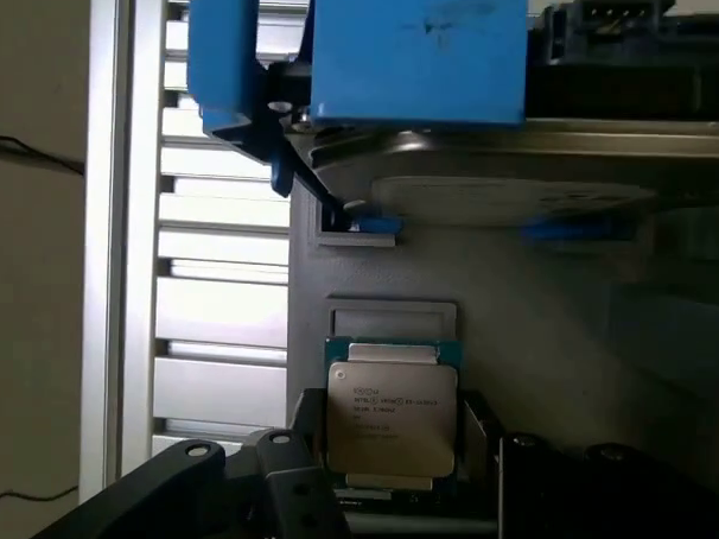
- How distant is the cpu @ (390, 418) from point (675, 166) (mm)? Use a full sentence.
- Point (675, 166) and the cpu @ (390, 418) sit about 102 mm from each other.
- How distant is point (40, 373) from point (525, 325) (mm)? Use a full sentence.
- Point (525, 325) and point (40, 373) sit about 1219 mm from each other.
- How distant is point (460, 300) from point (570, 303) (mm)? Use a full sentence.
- Point (570, 303) and point (460, 300) sit about 48 mm from each other.
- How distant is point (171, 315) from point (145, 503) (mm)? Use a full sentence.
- Point (145, 503) and point (171, 315) sit about 151 mm from each other.
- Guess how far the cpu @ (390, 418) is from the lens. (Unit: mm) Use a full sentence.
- The cpu @ (390, 418) is at a depth of 142 mm.
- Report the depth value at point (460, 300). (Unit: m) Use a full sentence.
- Point (460, 300) lies at roughly 0.208 m from the camera.
